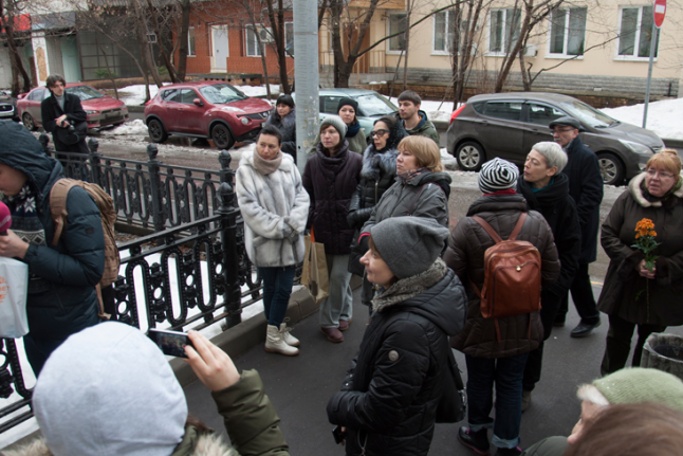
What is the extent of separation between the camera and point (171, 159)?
14727 mm

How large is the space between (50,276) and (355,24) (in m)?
19.3

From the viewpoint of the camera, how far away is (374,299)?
2411 mm

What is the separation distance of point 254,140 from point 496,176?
13597mm

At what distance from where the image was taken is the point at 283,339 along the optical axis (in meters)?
4.60

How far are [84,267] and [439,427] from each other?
239 cm

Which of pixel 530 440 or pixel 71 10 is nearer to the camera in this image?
pixel 530 440

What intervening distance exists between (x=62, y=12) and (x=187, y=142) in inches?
640

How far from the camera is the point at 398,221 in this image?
7.74ft

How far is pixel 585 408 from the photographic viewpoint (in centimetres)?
163

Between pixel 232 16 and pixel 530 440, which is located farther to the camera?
pixel 232 16

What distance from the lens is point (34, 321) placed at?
2841mm

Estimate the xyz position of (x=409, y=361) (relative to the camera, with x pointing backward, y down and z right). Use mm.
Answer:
(-2207, 523, 268)

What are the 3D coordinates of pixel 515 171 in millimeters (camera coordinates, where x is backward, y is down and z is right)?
(-3166, -315, 978)

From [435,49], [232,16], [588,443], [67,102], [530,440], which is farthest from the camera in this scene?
[435,49]

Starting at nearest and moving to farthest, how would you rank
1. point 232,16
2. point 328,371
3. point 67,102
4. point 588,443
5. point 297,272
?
point 588,443 < point 328,371 < point 297,272 < point 67,102 < point 232,16

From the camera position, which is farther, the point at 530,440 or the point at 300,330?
the point at 300,330

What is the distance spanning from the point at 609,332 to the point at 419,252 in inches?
90.6

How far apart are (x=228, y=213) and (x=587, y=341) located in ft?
10.6

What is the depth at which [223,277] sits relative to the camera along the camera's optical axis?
4.71 m

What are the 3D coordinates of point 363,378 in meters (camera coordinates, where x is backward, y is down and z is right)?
(-2.41, 0.64, 0.09)

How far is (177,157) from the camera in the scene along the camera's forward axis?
15.1 m

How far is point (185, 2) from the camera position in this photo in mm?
20857
